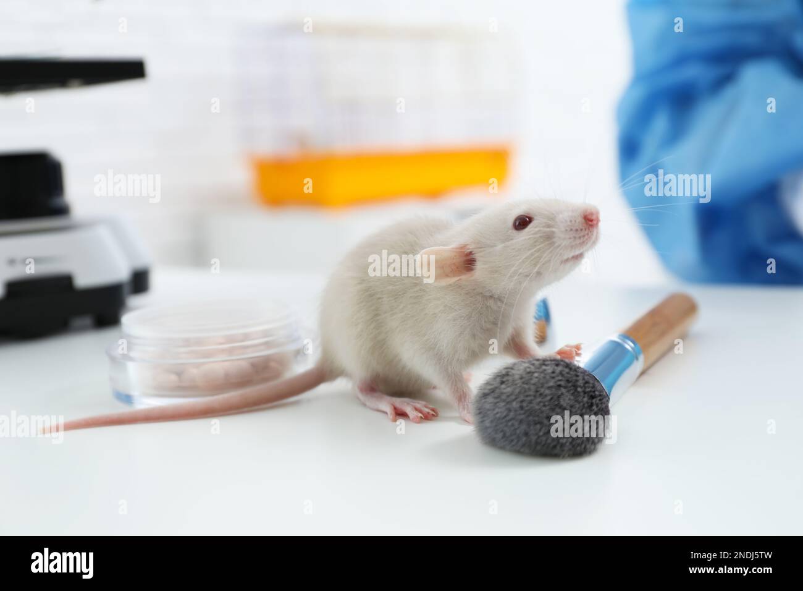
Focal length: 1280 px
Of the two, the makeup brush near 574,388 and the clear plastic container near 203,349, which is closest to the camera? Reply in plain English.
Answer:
When the makeup brush near 574,388 and the clear plastic container near 203,349 are compared by distance to the camera, the closer is the makeup brush.
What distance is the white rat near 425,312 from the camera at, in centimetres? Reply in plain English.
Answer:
The white rat near 425,312 is at a depth of 43.5 centimetres.
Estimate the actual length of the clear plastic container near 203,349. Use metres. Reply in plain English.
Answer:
Tip to tip, the clear plastic container near 203,349 measures about 0.068 metres.
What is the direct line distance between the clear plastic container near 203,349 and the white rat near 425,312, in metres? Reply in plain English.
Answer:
The actual distance between the clear plastic container near 203,349 and the white rat near 425,312 is close to 0.080 metres.
